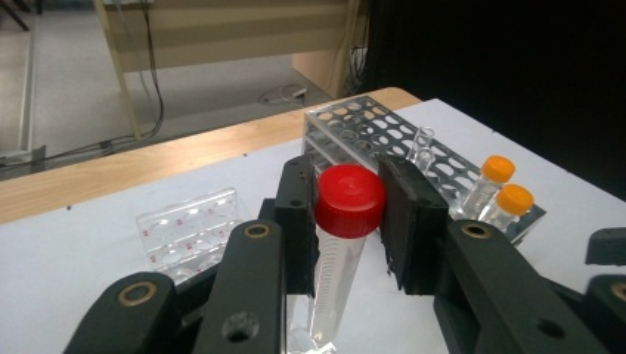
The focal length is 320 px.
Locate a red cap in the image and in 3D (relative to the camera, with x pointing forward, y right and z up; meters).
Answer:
(350,199), at (0.087, 0.011, -0.006)

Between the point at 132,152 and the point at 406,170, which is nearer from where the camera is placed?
the point at 406,170

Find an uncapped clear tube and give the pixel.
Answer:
[422, 145]

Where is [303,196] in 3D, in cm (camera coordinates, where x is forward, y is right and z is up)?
(7.7, -0.2, -0.5)

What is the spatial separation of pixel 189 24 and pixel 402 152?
133.2 cm

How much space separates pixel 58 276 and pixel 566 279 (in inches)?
18.81

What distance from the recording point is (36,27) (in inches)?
102.42

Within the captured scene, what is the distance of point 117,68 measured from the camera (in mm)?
1325

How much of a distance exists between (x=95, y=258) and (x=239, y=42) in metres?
1.420

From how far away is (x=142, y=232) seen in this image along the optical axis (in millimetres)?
230

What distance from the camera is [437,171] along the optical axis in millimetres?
314

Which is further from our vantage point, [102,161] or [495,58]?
[495,58]

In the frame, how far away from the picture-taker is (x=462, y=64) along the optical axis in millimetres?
1166

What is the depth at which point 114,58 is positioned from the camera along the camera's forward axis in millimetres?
1297

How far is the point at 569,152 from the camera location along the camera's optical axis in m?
0.948

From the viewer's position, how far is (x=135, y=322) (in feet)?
0.165

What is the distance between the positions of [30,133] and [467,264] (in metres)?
2.045

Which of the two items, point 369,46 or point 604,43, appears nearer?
point 604,43

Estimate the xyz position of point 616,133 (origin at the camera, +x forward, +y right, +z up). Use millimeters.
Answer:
(843, 809, 113)
